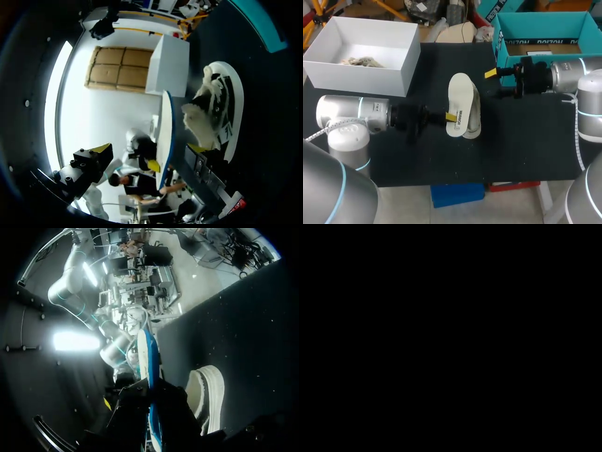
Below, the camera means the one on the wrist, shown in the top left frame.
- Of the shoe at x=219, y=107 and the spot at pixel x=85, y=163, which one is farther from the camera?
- The shoe at x=219, y=107
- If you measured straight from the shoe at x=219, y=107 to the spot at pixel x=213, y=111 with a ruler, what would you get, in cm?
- 1.9 cm
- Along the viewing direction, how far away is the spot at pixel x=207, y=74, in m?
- 0.175 m
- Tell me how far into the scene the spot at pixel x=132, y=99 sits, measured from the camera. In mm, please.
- 1609 mm
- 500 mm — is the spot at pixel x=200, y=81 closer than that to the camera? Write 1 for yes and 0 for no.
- 1
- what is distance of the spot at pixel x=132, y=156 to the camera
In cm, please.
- 28.6 cm
